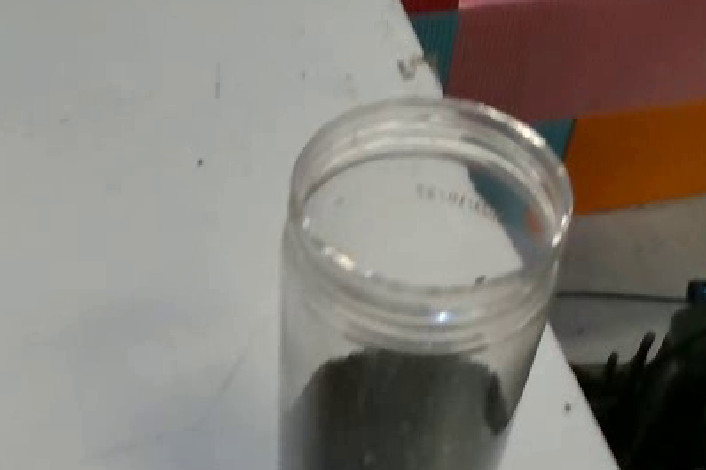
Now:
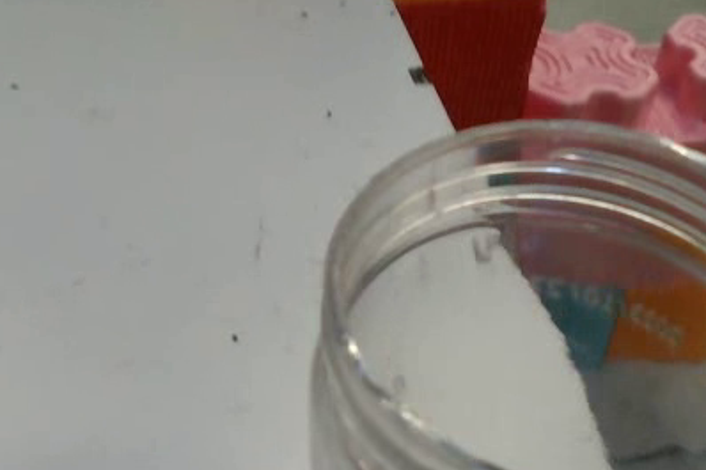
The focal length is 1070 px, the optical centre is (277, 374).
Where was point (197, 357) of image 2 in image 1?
[169, 180]
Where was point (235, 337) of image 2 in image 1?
[200, 162]
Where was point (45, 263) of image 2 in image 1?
[33, 104]
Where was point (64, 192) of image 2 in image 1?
[45, 42]
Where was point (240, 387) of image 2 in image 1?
[205, 203]
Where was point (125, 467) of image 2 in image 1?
[113, 268]
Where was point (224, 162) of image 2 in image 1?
[185, 12]
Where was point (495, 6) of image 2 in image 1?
out of view
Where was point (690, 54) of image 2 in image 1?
out of view
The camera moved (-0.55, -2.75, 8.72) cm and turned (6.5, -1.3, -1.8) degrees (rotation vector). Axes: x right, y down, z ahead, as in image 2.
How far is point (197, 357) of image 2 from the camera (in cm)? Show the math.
Same point in image 1: (169, 180)
Lens distortion: small
Corrected for the turn = (169, 180) rotated by (-6.5, 1.3, 1.8) degrees = (199, 301)
Disparity in y = 301 - 357 = -56 px
Pixels from centre = 301 - 374 = -73 px
Depth = (focal length * move down - pixels from centre * move ahead) / disparity = (1070 * (-2.75) - (-73) * 8.72) / (-56) = (-2942.5 - (-636.56)) / (-56) = -2305.94 / (-56) = 41.2 cm
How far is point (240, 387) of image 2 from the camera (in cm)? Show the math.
Same point in image 1: (205, 203)
Lens distortion: small
Corrected for the turn = (205, 203) rotated by (-6.5, 1.3, 1.8) degrees = (234, 324)
Disparity in y = 324 - 387 = -63 px
Pixels from centre = 324 - 374 = -50 px
Depth = (focal length * move down - pixels from centre * move ahead) / disparity = (1070 * (-2.75) - (-50) * 8.72) / (-63) = (-2942.5 - (-436)) / (-63) = -2506.5 / (-63) = 39.8 cm
